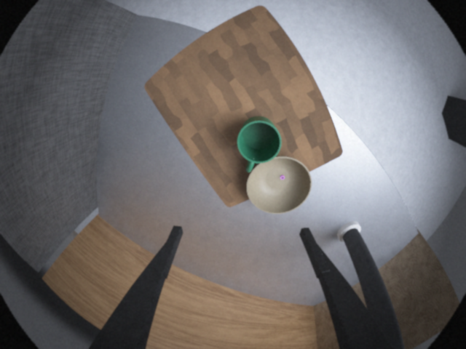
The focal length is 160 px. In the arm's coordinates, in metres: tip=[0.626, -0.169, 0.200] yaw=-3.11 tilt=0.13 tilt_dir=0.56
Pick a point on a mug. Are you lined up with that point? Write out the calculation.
Mug: at (258, 141)
Spot straight below the gripper: (252, 137)
Gap right in the image ≈ 0.016 m
Gap up in the image ≈ -0.008 m
Image right, in the arm's axes = (cos(yaw), sin(yaw)) = (cos(-3.11), sin(-3.11)) = (-1.000, -0.032)
Image up, in the arm's axes = (-sin(yaw), cos(yaw)) = (0.032, -1.000)
Move = gap right × image right + gap up × image up = 0.016 × (-1.000, -0.032) + (-0.008) × (0.032, -1.000) = (-0.016, 0.007) m
New position = tip + move = (0.626, -0.169) + (-0.016, 0.007) = (0.610, -0.162) m
Length of the move = √((-0.016)² + 0.007²) = 0.017 m
Lined up (within 0.02 m)? 0.017 < 0.02, so yes
